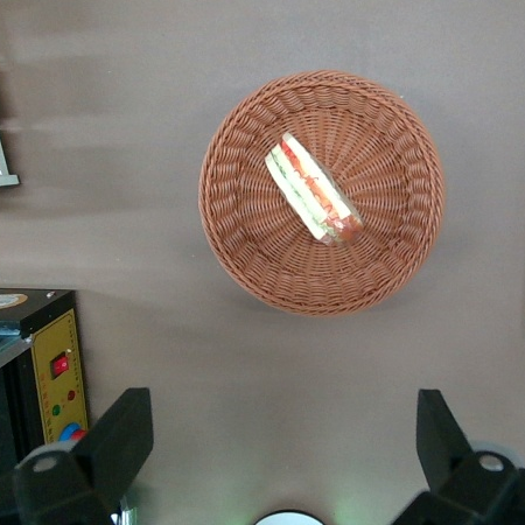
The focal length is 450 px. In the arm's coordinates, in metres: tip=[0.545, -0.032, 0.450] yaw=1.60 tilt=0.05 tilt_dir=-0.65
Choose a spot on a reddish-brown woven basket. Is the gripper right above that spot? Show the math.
Reddish-brown woven basket: at (358, 128)
Where the gripper would land: (316, 240)
Offset right in the picture ≈ 0.050 m
Offset up in the picture ≈ 0.120 m
Picture right, in the arm's axes = (cos(yaw), sin(yaw)) = (cos(1.60), sin(1.60)) = (-0.029, 1.000)
Picture up, in the arm's axes = (-sin(yaw), cos(yaw)) = (-1.000, -0.029)
Move = offset right * picture right + offset up * picture up = 0.050 * (-0.029, 1.000) + 0.120 * (-1.000, -0.029) = (-0.121, 0.047) m
Goal = tip + move = (0.545, -0.032) + (-0.121, 0.047) = (0.424, 0.015) m
Length of the move = sqrt((-0.121)^2 + 0.047^2) = 0.130 m
Lined up (within 0.02 m)? 0.130 >= 0.02, so no
